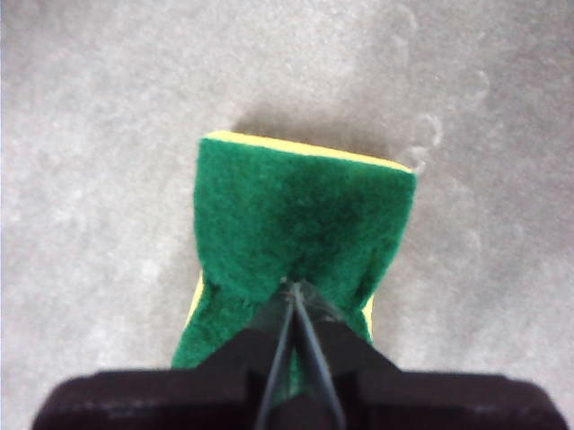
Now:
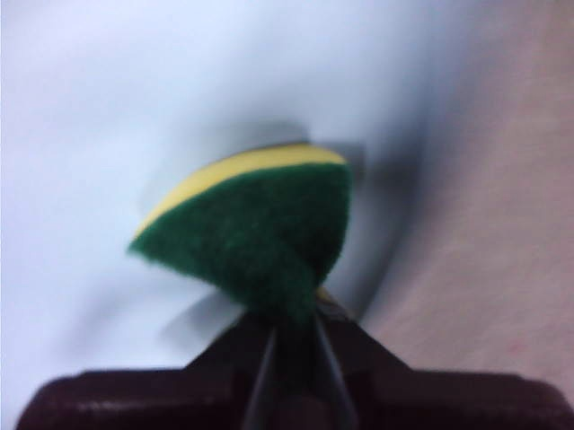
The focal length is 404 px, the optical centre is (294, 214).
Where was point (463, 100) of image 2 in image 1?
out of view
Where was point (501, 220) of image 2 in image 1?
out of view
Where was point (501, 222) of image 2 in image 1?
out of view
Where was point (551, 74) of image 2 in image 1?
out of view
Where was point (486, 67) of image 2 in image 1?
out of view
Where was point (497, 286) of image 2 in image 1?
out of view
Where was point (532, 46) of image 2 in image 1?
out of view
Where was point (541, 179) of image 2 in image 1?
out of view
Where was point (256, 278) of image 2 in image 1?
moved
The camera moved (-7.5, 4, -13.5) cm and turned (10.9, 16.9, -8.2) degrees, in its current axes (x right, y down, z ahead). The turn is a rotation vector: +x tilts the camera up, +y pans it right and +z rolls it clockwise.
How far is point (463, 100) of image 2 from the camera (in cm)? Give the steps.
Same point in image 1: out of view, so can't triangulate
Estimated depth: about 31.2 cm
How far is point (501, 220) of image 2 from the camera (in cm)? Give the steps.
Same point in image 1: out of view, so can't triangulate
Estimated depth: about 31.5 cm
